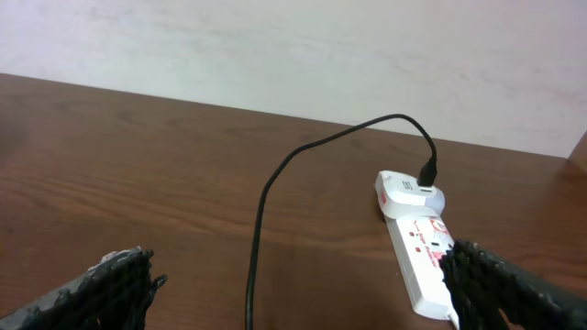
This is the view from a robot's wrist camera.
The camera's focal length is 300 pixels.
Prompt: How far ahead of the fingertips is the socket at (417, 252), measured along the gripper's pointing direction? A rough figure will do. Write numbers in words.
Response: sixteen centimetres

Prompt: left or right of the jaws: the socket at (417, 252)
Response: right

